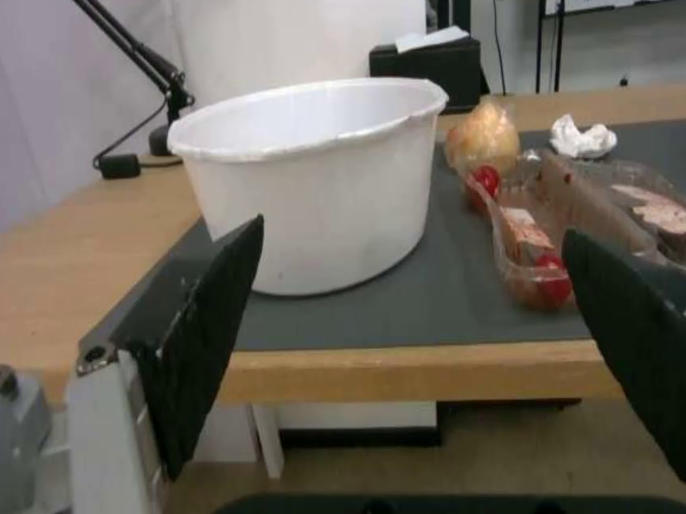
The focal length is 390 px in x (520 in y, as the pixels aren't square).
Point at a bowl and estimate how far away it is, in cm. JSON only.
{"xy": [318, 182], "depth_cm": 25.5}
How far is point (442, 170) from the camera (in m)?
0.479
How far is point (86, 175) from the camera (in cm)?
92.7
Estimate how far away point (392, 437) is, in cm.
116.8
